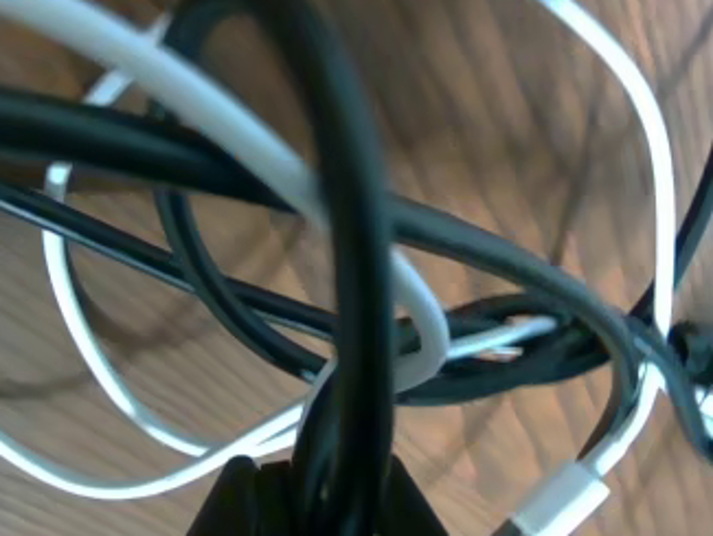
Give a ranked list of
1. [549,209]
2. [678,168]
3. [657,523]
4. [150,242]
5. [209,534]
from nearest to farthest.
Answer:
[209,534]
[150,242]
[549,209]
[678,168]
[657,523]

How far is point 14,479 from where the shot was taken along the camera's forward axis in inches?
5.22

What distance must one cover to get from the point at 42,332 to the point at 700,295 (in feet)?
0.68

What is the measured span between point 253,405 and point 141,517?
0.115ft

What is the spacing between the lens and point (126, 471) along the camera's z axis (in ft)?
0.48

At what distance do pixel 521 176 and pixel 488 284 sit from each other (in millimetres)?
28

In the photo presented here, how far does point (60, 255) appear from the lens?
0.367 feet

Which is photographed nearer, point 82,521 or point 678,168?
point 82,521

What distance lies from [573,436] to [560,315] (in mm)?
112

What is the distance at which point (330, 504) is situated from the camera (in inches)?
2.90

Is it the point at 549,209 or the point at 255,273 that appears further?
the point at 549,209

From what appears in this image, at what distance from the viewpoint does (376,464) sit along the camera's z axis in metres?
0.07

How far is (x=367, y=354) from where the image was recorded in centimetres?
6.8

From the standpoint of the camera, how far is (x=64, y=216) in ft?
0.35

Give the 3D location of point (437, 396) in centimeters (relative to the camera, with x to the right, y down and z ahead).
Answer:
(1.6, 2.5, 14.4)

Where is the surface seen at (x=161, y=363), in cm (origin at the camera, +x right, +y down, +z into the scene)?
(-3.8, 1.9, 13.7)

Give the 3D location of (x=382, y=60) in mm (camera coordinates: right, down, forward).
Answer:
(5, -38, 130)

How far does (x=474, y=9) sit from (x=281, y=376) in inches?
3.35

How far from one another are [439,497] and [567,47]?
0.440 ft

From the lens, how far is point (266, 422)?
155 millimetres

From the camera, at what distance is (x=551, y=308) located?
0.14m

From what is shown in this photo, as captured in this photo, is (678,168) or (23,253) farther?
(678,168)

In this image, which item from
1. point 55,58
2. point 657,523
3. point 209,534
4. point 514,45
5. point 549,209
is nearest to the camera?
point 209,534
